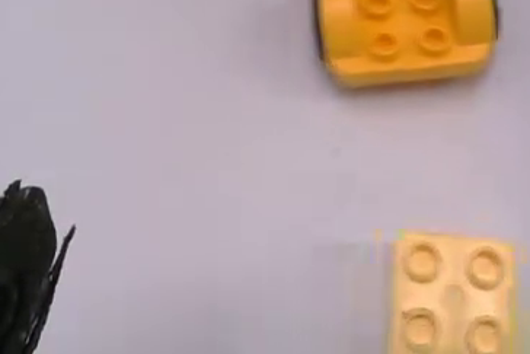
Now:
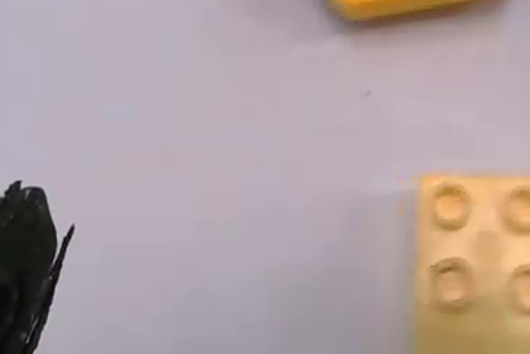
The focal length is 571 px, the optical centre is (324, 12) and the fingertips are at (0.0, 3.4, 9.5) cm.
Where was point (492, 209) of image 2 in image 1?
[459, 266]
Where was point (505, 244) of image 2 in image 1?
[468, 297]
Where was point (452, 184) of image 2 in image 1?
[425, 242]
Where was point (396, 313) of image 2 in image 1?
[368, 350]
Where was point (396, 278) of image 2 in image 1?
[369, 322]
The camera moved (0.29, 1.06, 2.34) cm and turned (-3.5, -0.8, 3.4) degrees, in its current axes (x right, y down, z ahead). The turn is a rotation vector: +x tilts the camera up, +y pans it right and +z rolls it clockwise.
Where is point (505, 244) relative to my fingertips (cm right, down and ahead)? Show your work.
In image 1: (468, 297)
Lens distortion: small
With the camera's turn undone = (468, 297) rotated by (3.5, 0.8, -3.4) degrees = (488, 247)
Disparity in x = 488 - 505 = -17 px
Pixels from centre = 488 - 324 = 164 px
Depth = (focal length × move right - pixels from centre × move ahead) / disparity = (571 × 0.29 - 164 × 2.34) / (-17) = (165.59 - 383.76) / (-17) = -218.17 / (-17) = 12.8 cm
Right of the camera = (x - centre x) × depth / focal length = (505 - 324) × 12.8 / 571 = 4.1 cm
Down from the camera = (y - centre y) × depth / focal length = (244 - 12) × 12.8 / 571 = 5.2 cm
From the fingertips = (right, down, depth) - fingertips = (4.1, 5.2, 12.8) - (0.0, 3.4, 9.5) = (4.1, 1.8, 3.3) cm
Between the fingers? no
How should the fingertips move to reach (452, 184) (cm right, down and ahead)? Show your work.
In image 1: (425, 242)
Lens distortion: small
With the camera's turn undone = (425, 242) rotated by (3.5, 0.8, -3.4) degrees = (443, 197)
Disparity in y = 197 - 184 = 13 px
Pixels from centre = 197 - 12 = 185 px
Depth = (focal length × move down - pixels from centre × move ahead) / disparity = (571 × 1.06 - 185 × 2.34) / 13 = (605.26 - 432.9) / 13 = 172.36 / 13 = 13.3 cm
Right of the camera = (x - centre x) × depth / focal length = (452 - 324) × 13.3 / 571 = 3.0 cm
Down from the camera = (y - centre y) × depth / focal length = (184 - 12) × 13.3 / 571 = 4.0 cm
From the fingertips = (right, down, depth) - fingertips = (3.0, 4.0, 13.3) - (0.0, 3.4, 9.5) = (3.0, 0.6, 3.8) cm
Between the fingers? no
